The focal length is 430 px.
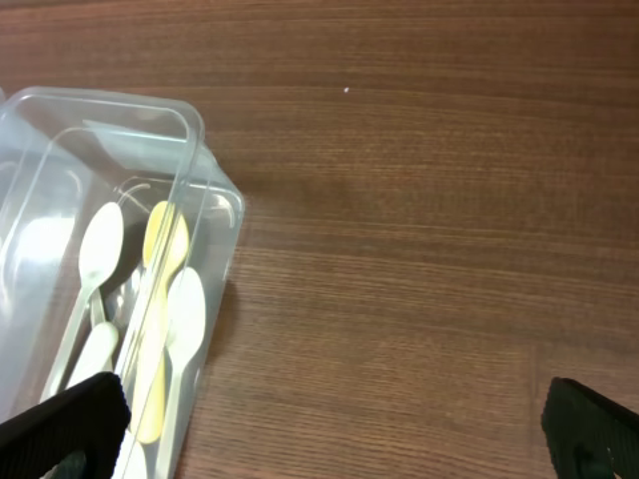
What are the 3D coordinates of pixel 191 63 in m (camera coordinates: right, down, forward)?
(-0.108, -0.149, 0.366)

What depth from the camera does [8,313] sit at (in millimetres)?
304

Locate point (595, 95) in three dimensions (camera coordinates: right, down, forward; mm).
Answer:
(191, -100, 289)

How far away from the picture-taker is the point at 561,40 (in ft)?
1.00

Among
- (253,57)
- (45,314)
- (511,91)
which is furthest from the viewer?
(253,57)

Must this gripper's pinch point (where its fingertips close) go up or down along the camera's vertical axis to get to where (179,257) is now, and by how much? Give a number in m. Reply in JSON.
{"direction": "up", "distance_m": 0.022}

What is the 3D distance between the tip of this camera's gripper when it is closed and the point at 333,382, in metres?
0.18

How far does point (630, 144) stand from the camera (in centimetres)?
27.5

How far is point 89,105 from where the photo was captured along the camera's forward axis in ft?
0.82

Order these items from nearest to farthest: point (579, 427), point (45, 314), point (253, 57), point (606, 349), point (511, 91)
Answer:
point (579, 427), point (606, 349), point (511, 91), point (45, 314), point (253, 57)

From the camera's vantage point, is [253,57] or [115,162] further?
[253,57]

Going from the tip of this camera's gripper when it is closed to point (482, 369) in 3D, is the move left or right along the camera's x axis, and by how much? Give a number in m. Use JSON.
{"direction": "right", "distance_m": 0.095}

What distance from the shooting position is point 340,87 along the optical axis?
1.083ft

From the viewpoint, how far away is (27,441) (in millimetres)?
68

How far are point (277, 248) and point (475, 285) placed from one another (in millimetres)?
134

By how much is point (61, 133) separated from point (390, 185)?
21.9cm

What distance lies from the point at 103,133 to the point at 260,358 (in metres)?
0.18

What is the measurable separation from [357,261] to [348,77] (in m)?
0.14

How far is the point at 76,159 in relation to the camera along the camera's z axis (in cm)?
31.1

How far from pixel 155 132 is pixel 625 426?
260 mm

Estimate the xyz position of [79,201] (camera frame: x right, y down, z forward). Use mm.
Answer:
(-186, -29, 339)

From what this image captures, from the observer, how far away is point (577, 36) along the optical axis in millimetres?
304

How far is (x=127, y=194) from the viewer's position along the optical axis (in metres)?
0.34

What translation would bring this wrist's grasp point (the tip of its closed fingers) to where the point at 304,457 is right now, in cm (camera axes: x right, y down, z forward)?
(-1.2, 9.7, 16.7)

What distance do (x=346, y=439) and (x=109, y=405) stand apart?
199 mm

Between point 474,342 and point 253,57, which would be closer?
point 474,342

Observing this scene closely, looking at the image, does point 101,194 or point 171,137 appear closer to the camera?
point 171,137
